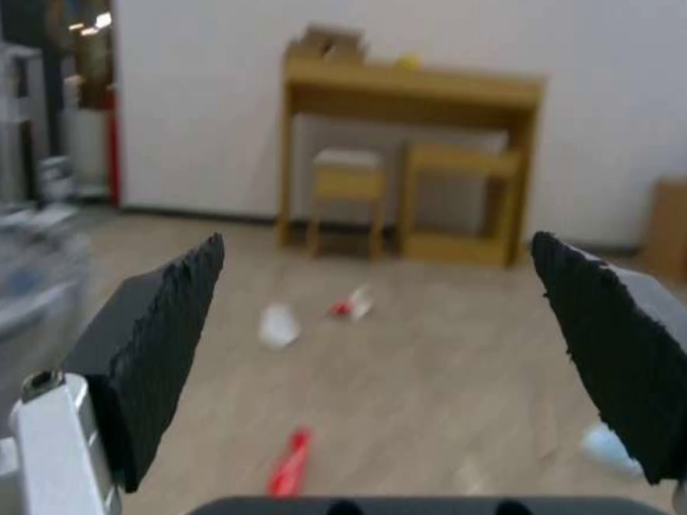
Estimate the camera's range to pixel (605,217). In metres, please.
It's 2.459 m away.

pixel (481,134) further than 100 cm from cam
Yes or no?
Yes

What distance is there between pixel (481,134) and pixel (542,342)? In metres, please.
Somewhere around 1.355 m.

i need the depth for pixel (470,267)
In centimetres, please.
About 203.7 cm from the camera.

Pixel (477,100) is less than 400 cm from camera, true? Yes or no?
Yes

